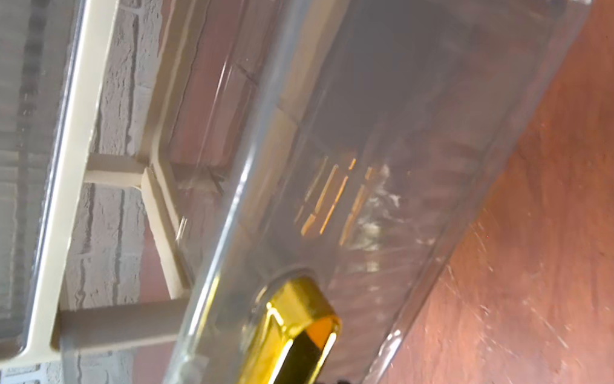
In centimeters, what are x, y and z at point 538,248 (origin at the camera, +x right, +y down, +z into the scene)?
(9.6, 2.2, 16.3)

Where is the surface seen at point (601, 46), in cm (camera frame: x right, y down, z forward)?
(11.4, -5.2, 14.7)

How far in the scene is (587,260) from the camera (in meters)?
0.15

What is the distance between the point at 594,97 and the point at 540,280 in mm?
71

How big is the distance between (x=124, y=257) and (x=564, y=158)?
0.64 meters

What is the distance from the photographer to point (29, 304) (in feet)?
0.56

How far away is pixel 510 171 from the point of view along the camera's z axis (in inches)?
6.82

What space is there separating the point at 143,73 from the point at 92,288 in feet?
1.04

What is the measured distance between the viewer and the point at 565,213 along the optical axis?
6.11 inches

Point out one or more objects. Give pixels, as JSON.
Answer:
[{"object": "open drawer", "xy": [401, 103]}]

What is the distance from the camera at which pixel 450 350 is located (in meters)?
0.19

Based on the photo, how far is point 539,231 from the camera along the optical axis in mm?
163

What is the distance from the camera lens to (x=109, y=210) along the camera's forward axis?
0.65 m

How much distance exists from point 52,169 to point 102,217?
21.05 inches

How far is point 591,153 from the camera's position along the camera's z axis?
149mm
